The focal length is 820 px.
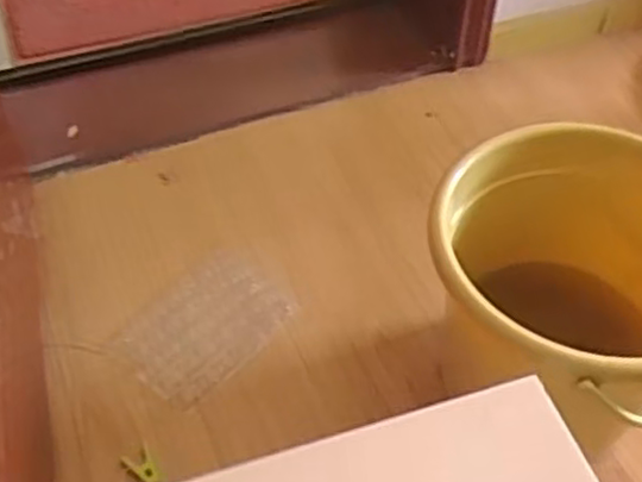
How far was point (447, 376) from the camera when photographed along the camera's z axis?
41.61 inches

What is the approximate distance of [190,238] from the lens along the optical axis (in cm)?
120.2

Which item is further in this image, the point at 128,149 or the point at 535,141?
the point at 128,149

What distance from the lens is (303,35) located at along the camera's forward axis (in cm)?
157.0

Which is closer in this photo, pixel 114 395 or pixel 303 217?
pixel 114 395

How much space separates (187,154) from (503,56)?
613 millimetres

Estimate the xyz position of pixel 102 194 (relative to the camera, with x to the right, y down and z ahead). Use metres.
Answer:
(-0.322, -0.068, 1.222)

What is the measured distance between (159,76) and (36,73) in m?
0.206

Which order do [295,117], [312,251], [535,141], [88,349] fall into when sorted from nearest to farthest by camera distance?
[535,141] < [88,349] < [312,251] < [295,117]

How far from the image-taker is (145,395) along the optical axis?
103.7 cm

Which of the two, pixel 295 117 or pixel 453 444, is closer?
pixel 453 444

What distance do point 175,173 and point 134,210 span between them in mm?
102

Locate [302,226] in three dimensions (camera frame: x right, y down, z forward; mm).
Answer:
(-28, -22, 1245)

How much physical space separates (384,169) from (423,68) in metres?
0.272

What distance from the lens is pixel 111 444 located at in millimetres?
982

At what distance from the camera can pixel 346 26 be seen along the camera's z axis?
5.228 ft

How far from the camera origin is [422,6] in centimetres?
171.3

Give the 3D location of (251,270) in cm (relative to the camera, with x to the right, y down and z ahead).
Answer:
(-10.0, 4.3, 118.8)

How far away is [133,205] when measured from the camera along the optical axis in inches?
47.98

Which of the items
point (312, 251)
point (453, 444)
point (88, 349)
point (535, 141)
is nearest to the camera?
point (453, 444)

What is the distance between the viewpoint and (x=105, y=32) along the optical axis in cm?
150.5

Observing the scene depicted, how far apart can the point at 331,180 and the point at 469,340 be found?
0.360m

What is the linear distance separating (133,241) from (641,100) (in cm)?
99.1
